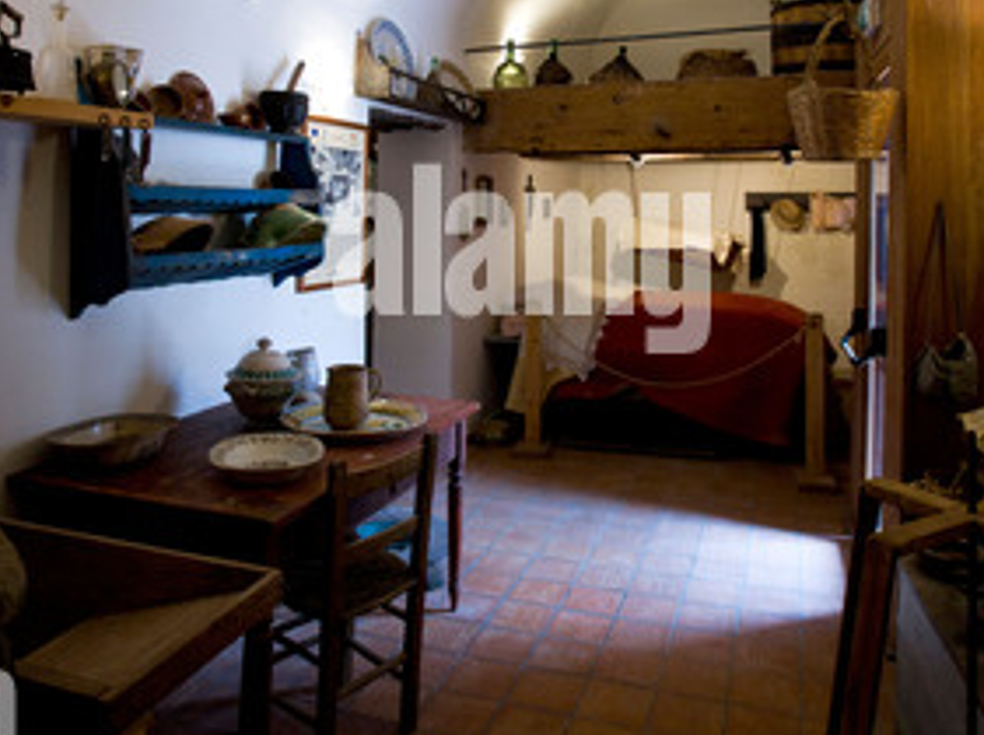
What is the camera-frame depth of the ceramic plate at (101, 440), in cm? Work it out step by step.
Edge pixels: (41, 443), (176, 425)
True size across the line of sight ≈ 35.2 cm
Size in the image = √((176 − 41)² + (443 − 425)²) = 136 px
Focal length ≈ 820 px
Depth = focal length × true size / size in the image = 820 × 35.2 / 136 = 212.2 cm
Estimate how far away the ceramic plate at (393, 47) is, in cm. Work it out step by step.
Edge pixels: (383, 17), (403, 70)
True size across the line of sight ≈ 25.9 cm
Size in the image = √((403 − 383)² + (70 − 17)²) = 57 px
Depth = focal length × true size / size in the image = 820 × 25.9 / 57 = 372.6 cm
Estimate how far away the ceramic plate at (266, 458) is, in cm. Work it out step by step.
Edge pixels: (207, 458), (324, 458)
True size across the line of sight ≈ 30.4 cm
Size in the image = 324 − 207 = 117 px
Depth = focal length × true size / size in the image = 820 × 30.4 / 117 = 213.1 cm
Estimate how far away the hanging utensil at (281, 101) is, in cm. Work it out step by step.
Edge pixels: (297, 60), (297, 133)
True size across the line of sight ≈ 25.5 cm
Size in the image = 133 − 60 = 73 px
Depth = focal length × true size / size in the image = 820 × 25.5 / 73 = 286.4 cm
